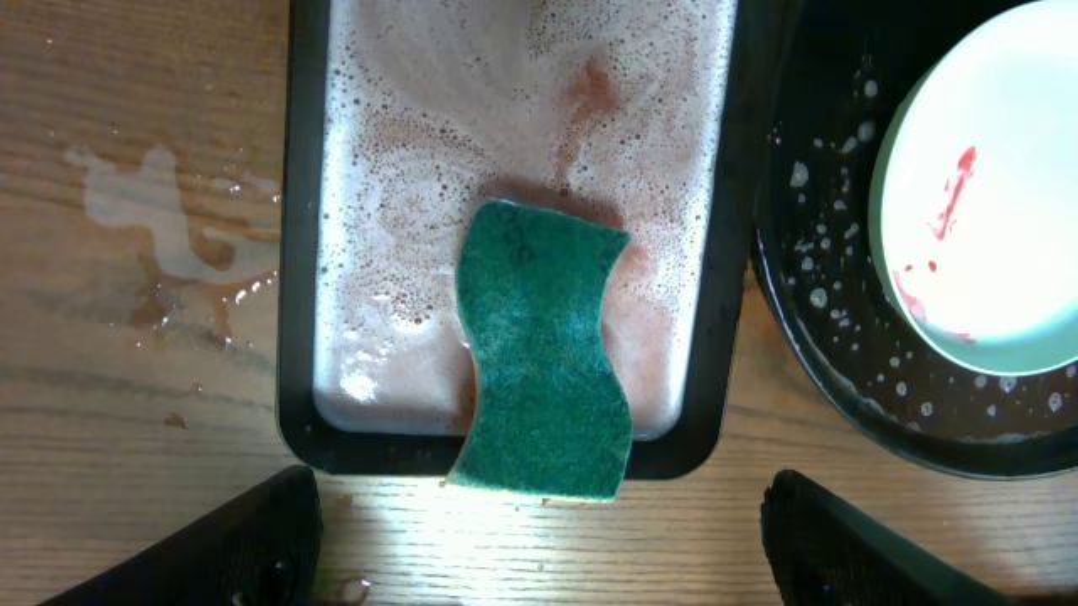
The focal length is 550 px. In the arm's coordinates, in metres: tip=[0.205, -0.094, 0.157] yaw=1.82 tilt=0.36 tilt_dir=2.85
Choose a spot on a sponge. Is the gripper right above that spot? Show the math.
Sponge: pixel (543, 345)
Spot straight below the gripper: (478, 336)
Error right in the picture ≈ 0.027 m
Error up in the picture ≈ -0.005 m
Picture right, in the arm's axes = (cos(yaw), sin(yaw)) = (cos(1.82), sin(1.82)) = (-0.247, 0.969)
Picture up, in the arm's axes = (-sin(yaw), cos(yaw)) = (-0.969, -0.247)
Move = error right * picture right + error up * picture up = 0.027 * (-0.247, 0.969) + (-0.005) * (-0.969, -0.247) = (-0.002, 0.027) m
Target = tip + move = (0.205, -0.094) + (-0.002, 0.027) = (0.203, -0.067) m
Length of the move = sqrt((-0.002)^2 + 0.027^2) = 0.027 m
Lined up (within 0.02 m)? 0.027 >= 0.02, so no
